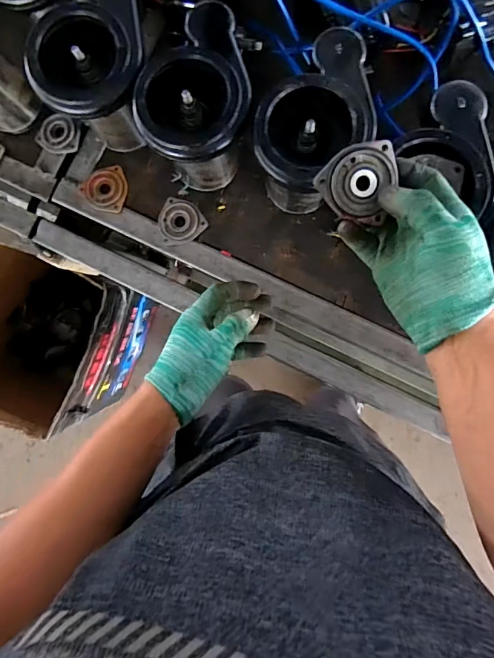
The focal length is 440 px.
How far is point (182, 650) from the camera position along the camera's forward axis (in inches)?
8.67

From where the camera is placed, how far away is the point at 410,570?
28.3 centimetres

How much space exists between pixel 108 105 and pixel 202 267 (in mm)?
239

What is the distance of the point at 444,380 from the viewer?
1.142 feet

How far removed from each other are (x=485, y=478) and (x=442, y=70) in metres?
0.485

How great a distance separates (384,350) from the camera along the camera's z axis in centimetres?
58.0

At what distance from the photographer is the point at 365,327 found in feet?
1.926

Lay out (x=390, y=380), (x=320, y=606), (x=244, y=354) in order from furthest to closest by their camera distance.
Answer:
(x=390, y=380), (x=244, y=354), (x=320, y=606)

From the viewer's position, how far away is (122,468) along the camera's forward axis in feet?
1.312

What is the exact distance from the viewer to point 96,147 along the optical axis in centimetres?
61.8

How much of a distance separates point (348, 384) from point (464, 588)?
32.3cm

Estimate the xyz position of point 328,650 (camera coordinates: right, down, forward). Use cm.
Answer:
(3.9, 15.2, 23.3)

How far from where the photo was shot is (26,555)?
35.9 cm

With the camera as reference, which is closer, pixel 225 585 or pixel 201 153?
pixel 225 585

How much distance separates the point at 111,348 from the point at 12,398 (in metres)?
0.383

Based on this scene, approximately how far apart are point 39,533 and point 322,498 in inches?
8.75

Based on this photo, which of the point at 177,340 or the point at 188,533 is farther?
the point at 177,340

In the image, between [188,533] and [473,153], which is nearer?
[188,533]

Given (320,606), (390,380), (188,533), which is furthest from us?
(390,380)

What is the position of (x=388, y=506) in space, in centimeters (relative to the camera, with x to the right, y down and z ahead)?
(10.3, 12.7, 34.2)

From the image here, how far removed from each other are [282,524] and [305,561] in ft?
0.098

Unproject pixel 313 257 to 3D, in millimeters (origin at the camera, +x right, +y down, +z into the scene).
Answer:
(91, -102, 603)

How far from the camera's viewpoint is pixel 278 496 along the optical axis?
1.109ft
